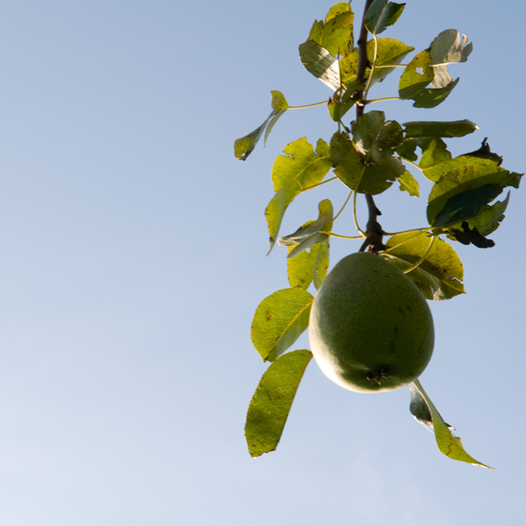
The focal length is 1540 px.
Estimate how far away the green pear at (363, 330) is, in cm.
82.8
